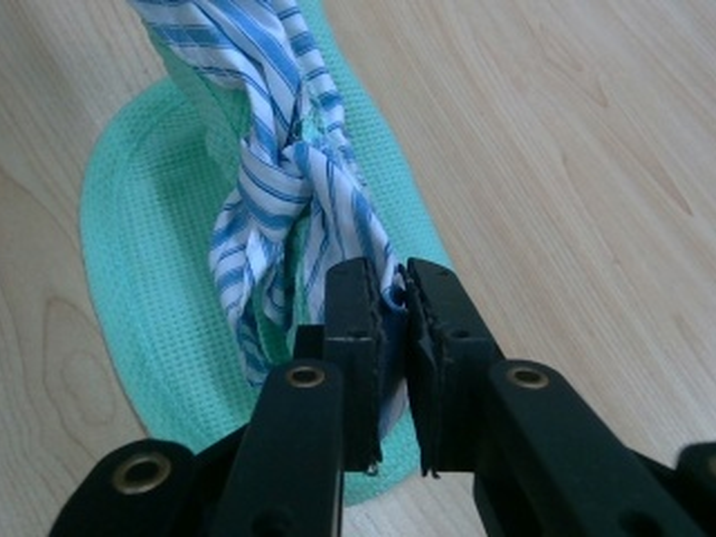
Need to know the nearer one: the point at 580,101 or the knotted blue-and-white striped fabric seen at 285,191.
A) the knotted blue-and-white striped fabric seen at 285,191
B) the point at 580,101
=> A)
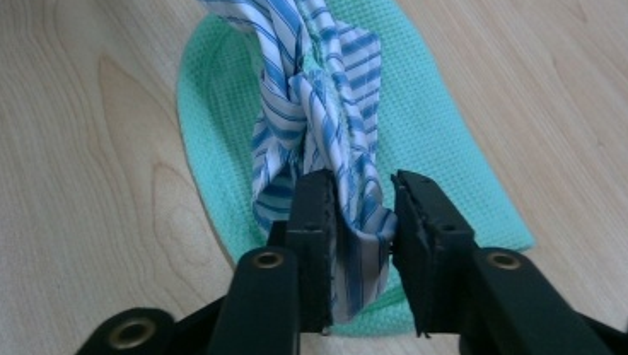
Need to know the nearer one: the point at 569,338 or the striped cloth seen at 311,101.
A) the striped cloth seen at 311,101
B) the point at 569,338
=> B)
